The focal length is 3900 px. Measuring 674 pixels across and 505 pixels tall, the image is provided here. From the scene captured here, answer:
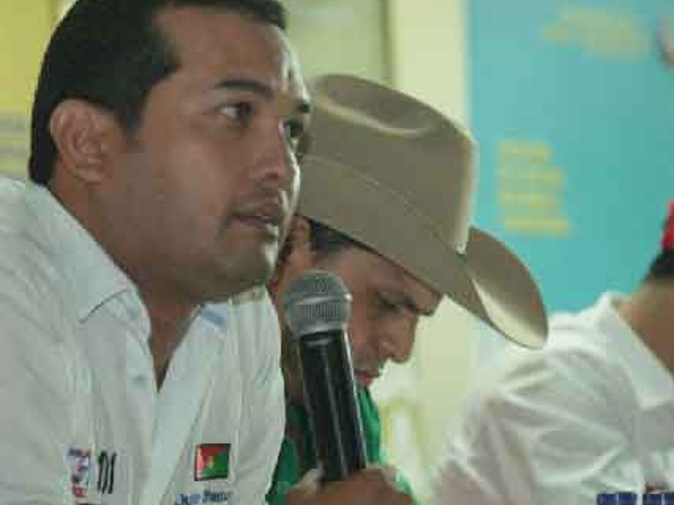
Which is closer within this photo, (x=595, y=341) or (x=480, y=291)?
(x=480, y=291)

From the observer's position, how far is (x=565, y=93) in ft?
36.8

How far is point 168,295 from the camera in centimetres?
385

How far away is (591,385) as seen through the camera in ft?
19.9

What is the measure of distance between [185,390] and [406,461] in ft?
23.8

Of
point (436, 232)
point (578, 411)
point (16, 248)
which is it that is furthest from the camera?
point (578, 411)

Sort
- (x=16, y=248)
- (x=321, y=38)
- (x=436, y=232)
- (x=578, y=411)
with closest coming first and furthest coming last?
(x=16, y=248)
(x=436, y=232)
(x=578, y=411)
(x=321, y=38)

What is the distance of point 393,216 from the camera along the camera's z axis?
4.73 meters

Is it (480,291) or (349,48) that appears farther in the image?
(349,48)

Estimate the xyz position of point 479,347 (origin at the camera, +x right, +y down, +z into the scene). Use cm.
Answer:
(39, 26, 1077)

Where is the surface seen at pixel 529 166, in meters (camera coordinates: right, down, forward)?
(0.55, -0.24, 11.06)

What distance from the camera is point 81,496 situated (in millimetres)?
3596

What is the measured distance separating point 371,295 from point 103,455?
3.61 feet

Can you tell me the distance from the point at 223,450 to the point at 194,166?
1.27 feet

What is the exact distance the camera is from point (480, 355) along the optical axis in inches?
422

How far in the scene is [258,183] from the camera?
3.75 m

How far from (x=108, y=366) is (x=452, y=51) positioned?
11217mm

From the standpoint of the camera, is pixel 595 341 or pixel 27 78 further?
pixel 27 78

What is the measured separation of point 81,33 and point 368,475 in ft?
2.26

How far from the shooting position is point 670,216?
6.67m

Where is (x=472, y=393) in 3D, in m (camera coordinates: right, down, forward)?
(0.22, 0.23, 6.23)

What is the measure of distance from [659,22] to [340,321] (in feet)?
27.3

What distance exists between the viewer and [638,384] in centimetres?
615
